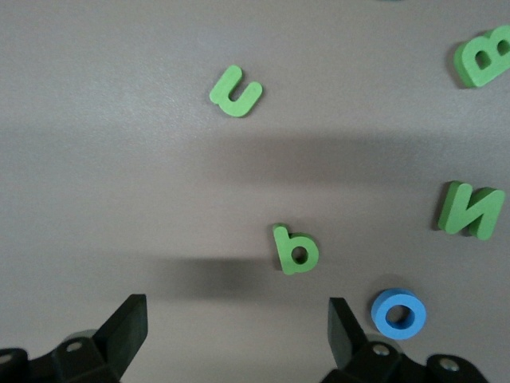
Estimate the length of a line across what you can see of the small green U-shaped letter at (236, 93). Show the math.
True span ~ 2.3 cm
Edges: (220, 80), (253, 106)
Span in the image = sqrt((253 - 220)**2 + (106 - 80)**2) = 42 px
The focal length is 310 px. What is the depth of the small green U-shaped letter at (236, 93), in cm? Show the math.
Depth = focal length * true span / span in the image = 310 * 2.3 / 42 = 17.0 cm
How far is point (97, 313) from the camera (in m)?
0.21
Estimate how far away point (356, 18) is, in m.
0.17
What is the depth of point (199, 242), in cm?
19.8
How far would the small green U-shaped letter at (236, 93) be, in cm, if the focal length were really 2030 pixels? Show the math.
Depth = focal length * true span / span in the image = 2030 * 2.3 / 42 = 111.2 cm
